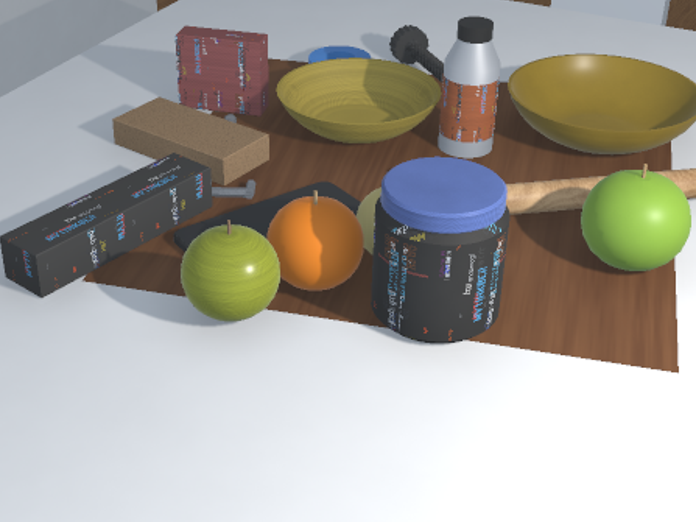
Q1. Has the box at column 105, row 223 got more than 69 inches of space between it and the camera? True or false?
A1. False

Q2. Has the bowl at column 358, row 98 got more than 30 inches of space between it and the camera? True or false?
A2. True

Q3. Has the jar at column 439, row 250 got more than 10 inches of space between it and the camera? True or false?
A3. True

